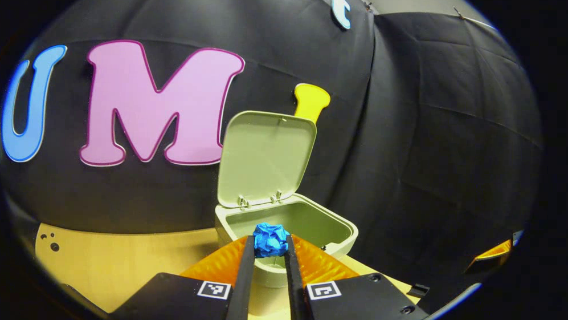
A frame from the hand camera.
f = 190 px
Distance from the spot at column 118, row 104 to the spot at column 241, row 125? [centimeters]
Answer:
approximately 27 centimeters
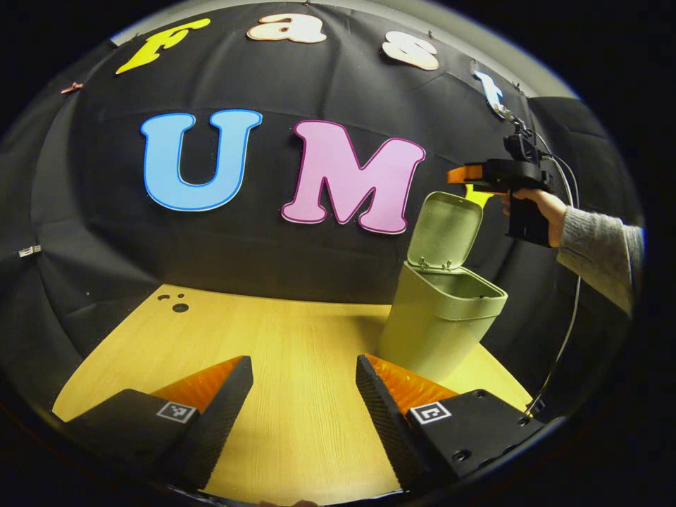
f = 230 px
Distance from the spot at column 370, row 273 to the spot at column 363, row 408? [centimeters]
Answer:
approximately 44 centimeters
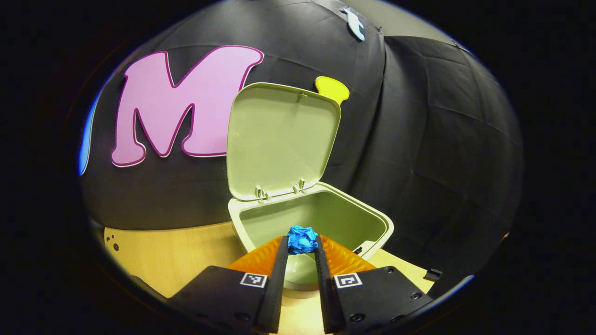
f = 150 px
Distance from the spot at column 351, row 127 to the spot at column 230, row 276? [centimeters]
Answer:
approximately 66 centimeters
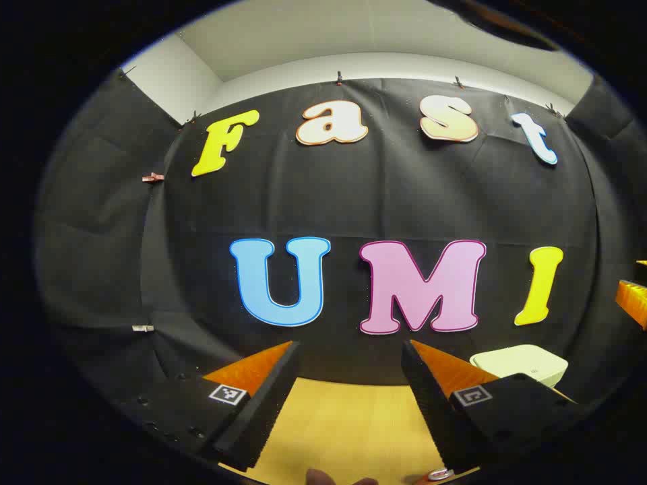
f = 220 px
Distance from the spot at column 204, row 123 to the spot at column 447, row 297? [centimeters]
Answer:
approximately 124 centimeters
